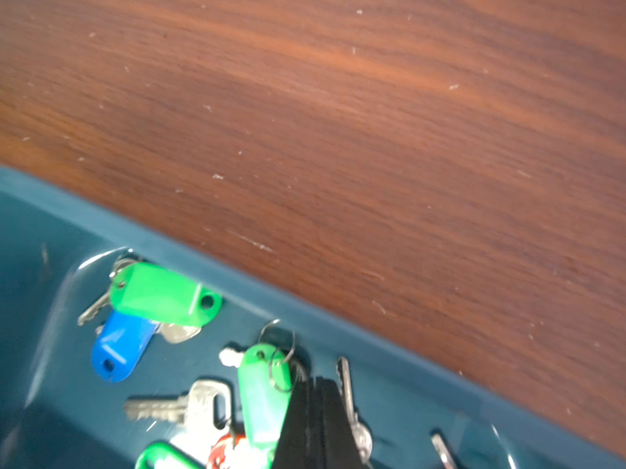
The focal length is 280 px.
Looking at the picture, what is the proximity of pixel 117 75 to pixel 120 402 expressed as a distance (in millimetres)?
157

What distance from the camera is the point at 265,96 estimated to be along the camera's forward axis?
140 mm

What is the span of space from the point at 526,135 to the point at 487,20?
0.06 meters

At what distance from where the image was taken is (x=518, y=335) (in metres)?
0.12

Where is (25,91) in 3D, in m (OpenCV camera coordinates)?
(-0.160, -0.074, 0.148)

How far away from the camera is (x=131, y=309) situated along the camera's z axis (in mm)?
119

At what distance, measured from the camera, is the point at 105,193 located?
14.0 centimetres

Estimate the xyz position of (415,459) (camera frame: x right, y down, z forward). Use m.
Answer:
(0.043, 0.088, 0.118)

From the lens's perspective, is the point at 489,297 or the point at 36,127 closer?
the point at 489,297

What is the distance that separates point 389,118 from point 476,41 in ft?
0.17

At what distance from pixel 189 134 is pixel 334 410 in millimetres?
132

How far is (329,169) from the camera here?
13.4cm

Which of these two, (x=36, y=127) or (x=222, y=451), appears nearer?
(x=222, y=451)

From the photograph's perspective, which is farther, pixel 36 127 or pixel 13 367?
pixel 36 127

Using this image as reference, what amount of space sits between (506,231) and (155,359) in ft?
0.56

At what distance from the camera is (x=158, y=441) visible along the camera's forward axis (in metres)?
0.13

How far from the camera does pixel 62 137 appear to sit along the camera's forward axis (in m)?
0.14

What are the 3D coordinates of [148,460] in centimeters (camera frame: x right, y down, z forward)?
(-7.7, 9.9, 12.5)

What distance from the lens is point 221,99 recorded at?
14.1cm

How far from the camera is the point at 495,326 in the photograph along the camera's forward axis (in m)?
0.12

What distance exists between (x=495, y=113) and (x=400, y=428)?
137 millimetres
